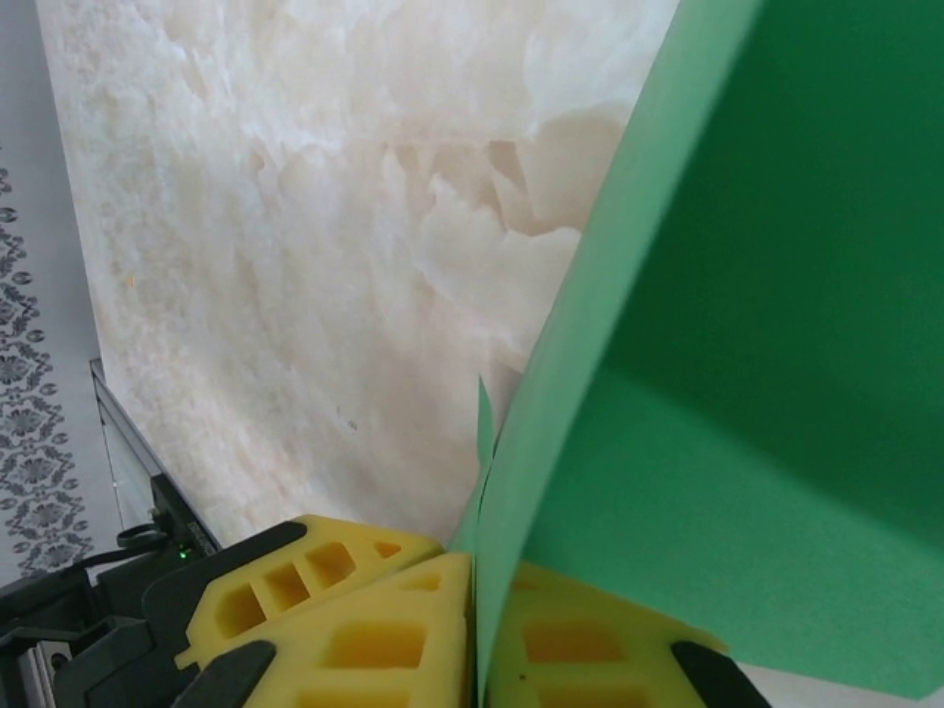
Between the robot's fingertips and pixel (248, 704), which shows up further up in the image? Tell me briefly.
The robot's fingertips are further up in the image.

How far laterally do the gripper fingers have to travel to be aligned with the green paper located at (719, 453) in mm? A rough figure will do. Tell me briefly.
Maybe 44 millimetres to the right.

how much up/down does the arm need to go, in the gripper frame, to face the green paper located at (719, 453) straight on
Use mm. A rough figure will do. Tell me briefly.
12 millimetres up.

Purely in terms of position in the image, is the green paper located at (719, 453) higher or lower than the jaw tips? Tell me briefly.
The green paper located at (719, 453) is higher in the image.

